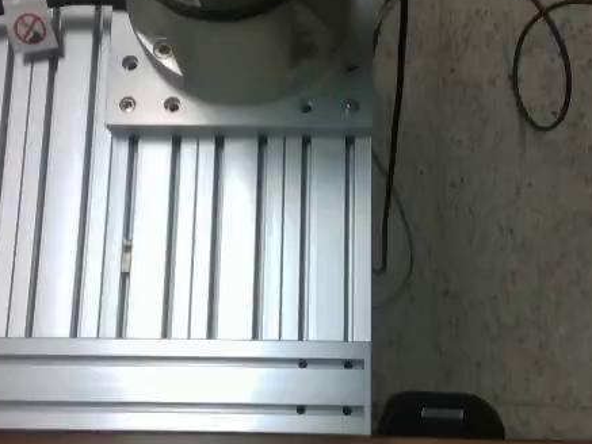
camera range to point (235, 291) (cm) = 55.1
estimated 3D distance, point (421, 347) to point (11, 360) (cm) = 87.1
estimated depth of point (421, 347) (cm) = 131.8
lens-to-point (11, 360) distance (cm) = 54.7
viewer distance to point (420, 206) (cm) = 137.5
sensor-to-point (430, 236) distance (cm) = 136.2
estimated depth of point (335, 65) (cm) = 56.5
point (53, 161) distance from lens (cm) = 57.8
